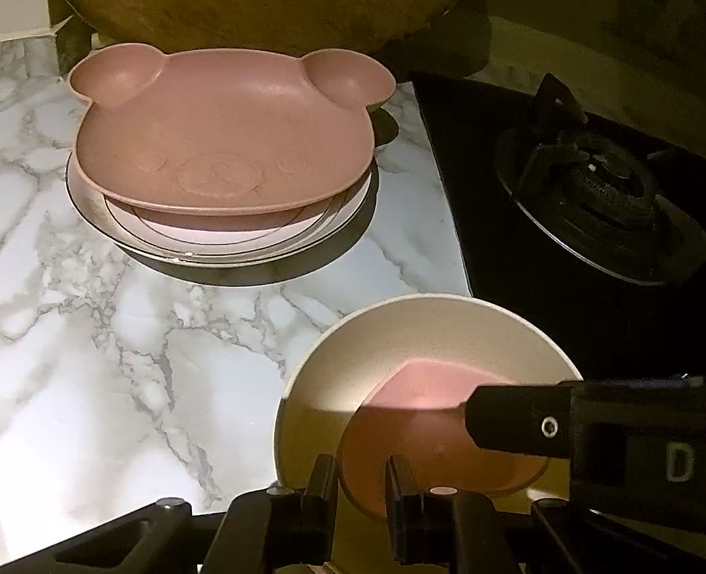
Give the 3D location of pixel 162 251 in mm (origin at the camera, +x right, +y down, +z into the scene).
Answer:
(-105, -21, 263)

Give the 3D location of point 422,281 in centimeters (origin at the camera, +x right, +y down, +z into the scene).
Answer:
(4.4, -0.4, 31.5)

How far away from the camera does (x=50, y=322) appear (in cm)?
24.7

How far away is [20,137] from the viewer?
342 millimetres

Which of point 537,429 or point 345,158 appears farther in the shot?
point 345,158

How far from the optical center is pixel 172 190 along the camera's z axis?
0.297 m

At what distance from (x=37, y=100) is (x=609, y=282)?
1.693 feet

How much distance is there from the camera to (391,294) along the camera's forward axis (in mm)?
303

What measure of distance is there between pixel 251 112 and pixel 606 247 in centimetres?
28.7

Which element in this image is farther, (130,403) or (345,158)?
(345,158)

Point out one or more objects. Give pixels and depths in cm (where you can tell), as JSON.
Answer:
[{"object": "cream bowl", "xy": [366, 344], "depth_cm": 17.7}, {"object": "round plate", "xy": [206, 240], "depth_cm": 27.7}, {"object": "bear plate", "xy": [225, 144], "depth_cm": 32.6}, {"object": "pink bowl", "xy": [420, 438]}, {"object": "stove", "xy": [601, 183], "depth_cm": 35.9}]

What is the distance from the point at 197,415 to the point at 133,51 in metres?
0.276

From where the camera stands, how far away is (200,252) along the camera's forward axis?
0.270 meters

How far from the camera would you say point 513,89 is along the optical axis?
543 mm

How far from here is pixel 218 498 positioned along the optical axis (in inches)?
8.25

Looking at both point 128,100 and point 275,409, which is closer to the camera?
point 275,409

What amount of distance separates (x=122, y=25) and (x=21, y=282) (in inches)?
9.84

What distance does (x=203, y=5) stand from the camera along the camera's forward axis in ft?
1.189
